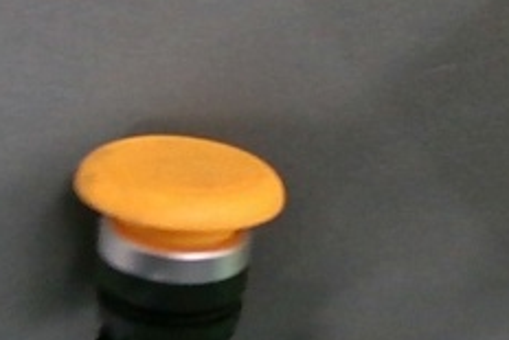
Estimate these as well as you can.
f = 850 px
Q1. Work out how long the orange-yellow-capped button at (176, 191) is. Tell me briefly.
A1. Around 39mm, longest side.

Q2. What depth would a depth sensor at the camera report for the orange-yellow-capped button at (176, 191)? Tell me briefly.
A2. About 152mm from the camera.

